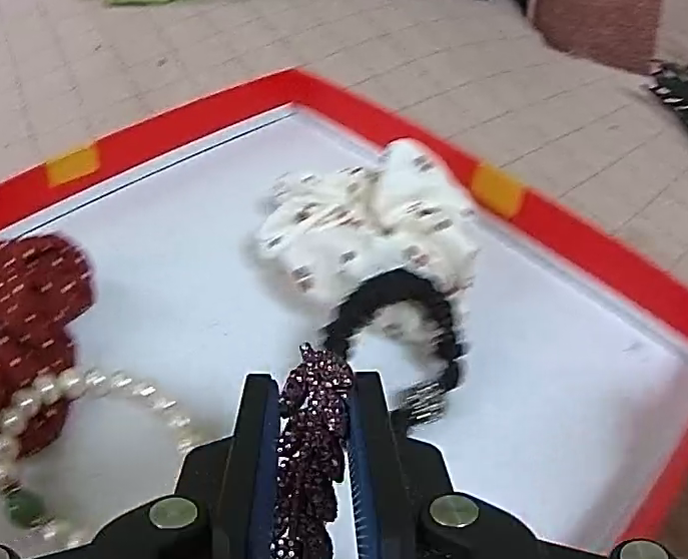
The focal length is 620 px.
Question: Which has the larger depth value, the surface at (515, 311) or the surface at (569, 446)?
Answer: surface at (515, 311)

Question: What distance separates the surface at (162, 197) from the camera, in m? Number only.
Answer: 0.274

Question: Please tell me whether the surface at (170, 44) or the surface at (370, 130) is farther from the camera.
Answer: surface at (170, 44)

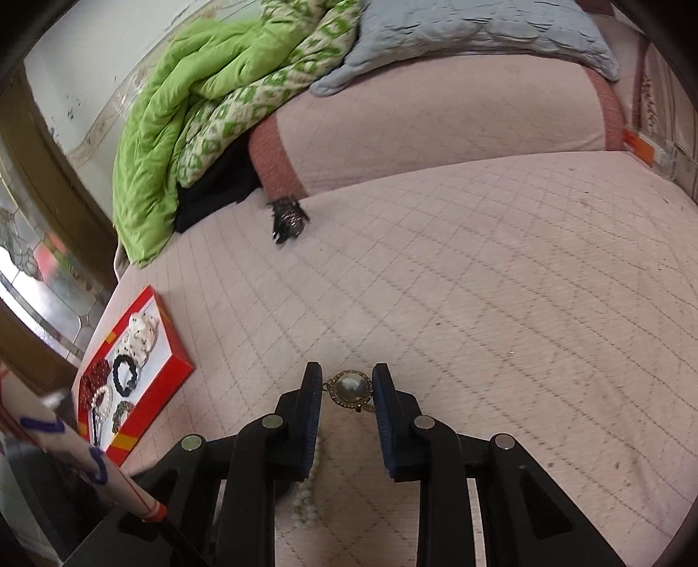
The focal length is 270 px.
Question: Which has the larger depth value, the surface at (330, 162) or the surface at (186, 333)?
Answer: surface at (330, 162)

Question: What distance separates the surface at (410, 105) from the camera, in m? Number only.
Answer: 0.335

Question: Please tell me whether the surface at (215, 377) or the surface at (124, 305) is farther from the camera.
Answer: surface at (124, 305)

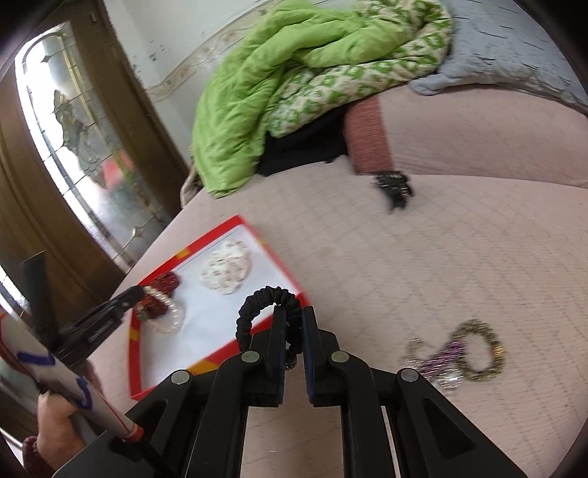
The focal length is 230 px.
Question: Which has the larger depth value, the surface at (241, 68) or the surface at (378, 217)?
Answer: surface at (241, 68)

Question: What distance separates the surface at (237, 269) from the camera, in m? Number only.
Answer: 0.304

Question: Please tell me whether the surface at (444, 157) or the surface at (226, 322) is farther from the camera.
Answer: surface at (444, 157)

